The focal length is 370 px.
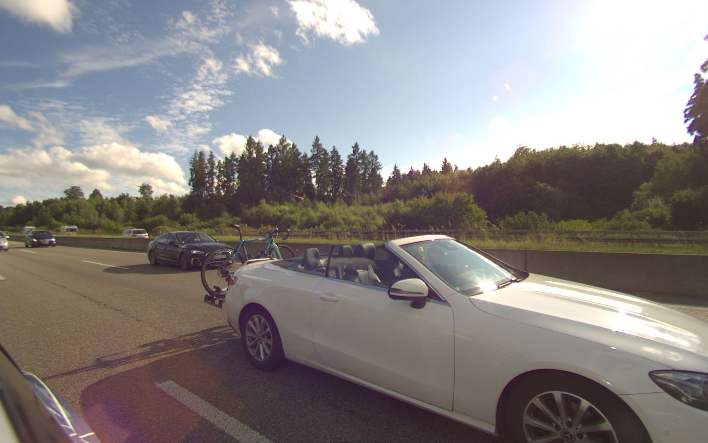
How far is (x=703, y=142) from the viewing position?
68.8m

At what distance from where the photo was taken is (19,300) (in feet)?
26.3

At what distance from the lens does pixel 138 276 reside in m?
12.2

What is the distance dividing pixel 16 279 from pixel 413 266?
13.7 meters

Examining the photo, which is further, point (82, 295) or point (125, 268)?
point (125, 268)

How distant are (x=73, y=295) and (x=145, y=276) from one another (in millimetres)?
3389

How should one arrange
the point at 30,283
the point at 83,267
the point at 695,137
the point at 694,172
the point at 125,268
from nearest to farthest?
the point at 30,283, the point at 125,268, the point at 83,267, the point at 694,172, the point at 695,137

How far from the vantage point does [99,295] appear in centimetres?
870

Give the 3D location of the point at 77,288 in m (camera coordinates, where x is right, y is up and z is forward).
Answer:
(-7.17, -1.75, 9.75)

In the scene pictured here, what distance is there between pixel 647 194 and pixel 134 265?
3340 inches

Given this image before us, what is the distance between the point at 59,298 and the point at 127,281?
265 centimetres

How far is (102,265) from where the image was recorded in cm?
1591

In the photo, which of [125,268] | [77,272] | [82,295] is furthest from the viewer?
[125,268]

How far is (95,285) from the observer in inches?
397

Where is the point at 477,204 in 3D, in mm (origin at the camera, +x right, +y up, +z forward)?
(13093, 1543, 37297)

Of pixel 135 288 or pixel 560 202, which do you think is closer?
pixel 135 288

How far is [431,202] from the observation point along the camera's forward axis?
38062 mm

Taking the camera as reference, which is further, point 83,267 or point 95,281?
point 83,267

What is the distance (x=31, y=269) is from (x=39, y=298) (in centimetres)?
910

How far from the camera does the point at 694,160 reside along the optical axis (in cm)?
6228

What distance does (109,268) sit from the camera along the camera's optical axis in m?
14.7

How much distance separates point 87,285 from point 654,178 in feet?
292

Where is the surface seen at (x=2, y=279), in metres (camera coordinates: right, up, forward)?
(-11.21, -1.86, 11.90)
